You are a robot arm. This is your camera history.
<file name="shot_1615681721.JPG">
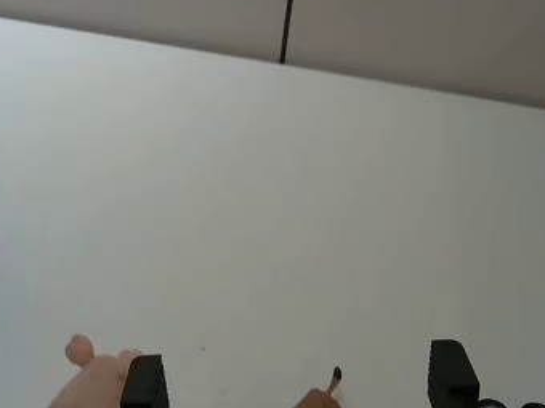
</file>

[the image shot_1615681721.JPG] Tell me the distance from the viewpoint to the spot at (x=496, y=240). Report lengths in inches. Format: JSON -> {"value_in": 15.0}
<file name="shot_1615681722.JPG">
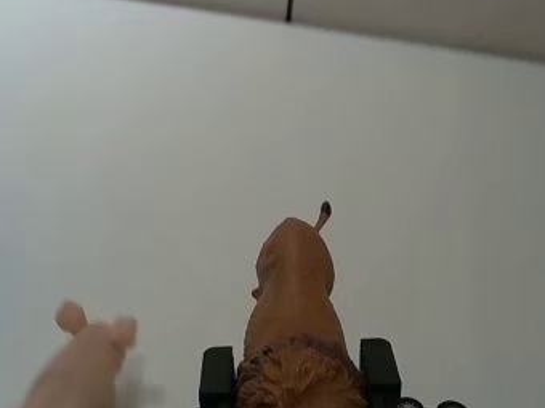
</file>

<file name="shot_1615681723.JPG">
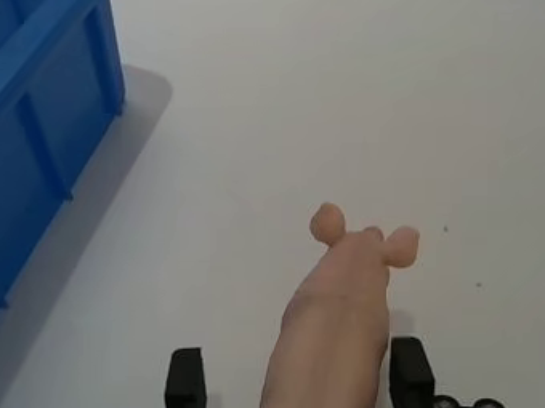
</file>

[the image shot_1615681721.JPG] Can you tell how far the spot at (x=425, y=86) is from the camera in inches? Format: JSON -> {"value_in": 20.3}
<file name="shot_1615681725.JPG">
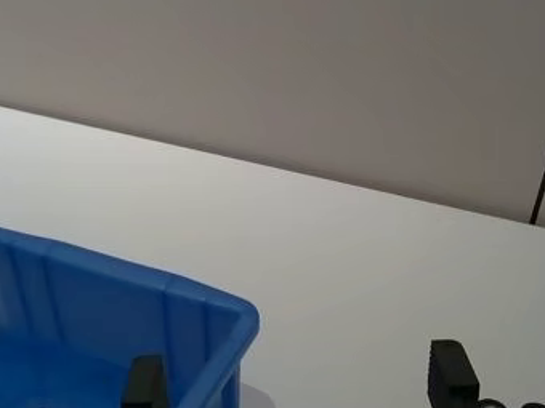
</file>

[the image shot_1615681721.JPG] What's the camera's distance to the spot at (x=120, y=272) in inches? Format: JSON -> {"value_in": 13.0}
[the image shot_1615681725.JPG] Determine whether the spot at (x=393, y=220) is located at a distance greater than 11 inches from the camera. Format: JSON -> {"value": true}
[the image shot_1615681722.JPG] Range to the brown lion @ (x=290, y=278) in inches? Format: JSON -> {"value_in": 6.8}
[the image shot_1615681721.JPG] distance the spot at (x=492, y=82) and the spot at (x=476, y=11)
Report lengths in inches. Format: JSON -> {"value_in": 2.4}
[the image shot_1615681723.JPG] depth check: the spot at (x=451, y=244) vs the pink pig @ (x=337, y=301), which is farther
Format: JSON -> {"value": "spot at (x=451, y=244)"}
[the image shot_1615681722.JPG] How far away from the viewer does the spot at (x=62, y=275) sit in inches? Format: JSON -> {"value_in": 11.7}
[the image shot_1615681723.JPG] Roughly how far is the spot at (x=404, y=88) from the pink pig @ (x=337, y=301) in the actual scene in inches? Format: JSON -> {"value_in": 6.0}
